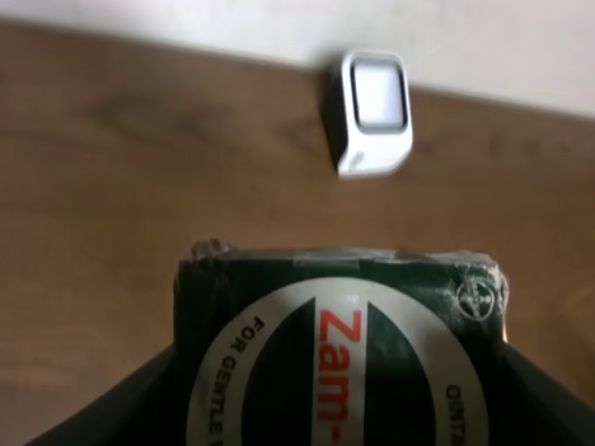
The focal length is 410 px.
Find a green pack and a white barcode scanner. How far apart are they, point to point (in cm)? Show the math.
Green pack: pixel (340, 339), depth ≈ 7.4 cm
White barcode scanner: pixel (368, 111), depth ≈ 46.0 cm
Offset across the image ≈ 14.6 cm
Depth offset = 46.0 − 7.4 = 38.6 cm
Straight-line distance = √(offset across the image² + depth offset²) = √(14.6² + 38.6²) = 41.3 cm
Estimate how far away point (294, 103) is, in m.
0.515
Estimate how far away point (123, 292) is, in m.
0.368
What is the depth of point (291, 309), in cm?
7.5
